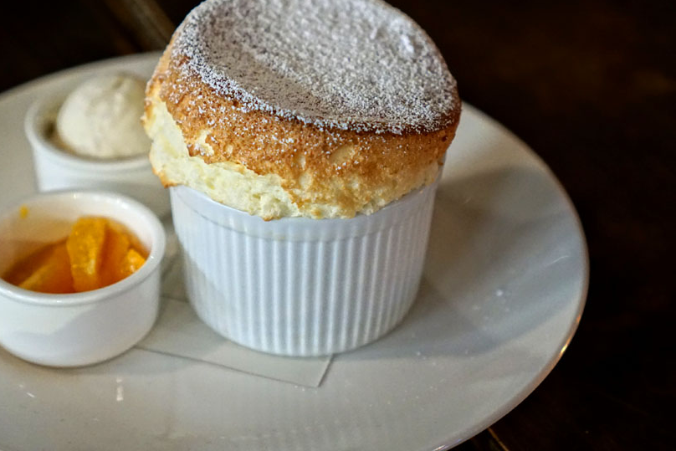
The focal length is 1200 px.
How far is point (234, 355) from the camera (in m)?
0.414
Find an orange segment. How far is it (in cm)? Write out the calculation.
Pixel: (86, 252)
Endpoints: (84, 290), (89, 217)
Apparent size = sqrt((89 - 84)**2 + (290 - 217)**2) = 73 px
Actual size ~ 2.5 cm
Depth = focal length * actual size / apparent size = 1200 * 2.5 / 73 = 41.1 cm
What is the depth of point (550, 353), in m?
0.395
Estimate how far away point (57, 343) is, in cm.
39.4
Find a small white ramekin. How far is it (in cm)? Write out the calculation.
Pixel: (303, 271)
Endpoints: (185, 271), (421, 274)
Apparent size = sqrt((421 - 185)**2 + (274 - 271)**2) = 236 px
Actual size ~ 8.0 cm
Depth = focal length * actual size / apparent size = 1200 * 8.0 / 236 = 40.7 cm
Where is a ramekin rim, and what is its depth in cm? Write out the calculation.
Pixel: (306, 220)
Endpoints: (171, 192), (437, 185)
Apparent size = sqrt((437 - 171)**2 + (192 - 185)**2) = 266 px
Actual size ~ 8.7 cm
Depth = focal length * actual size / apparent size = 1200 * 8.7 / 266 = 39.2 cm
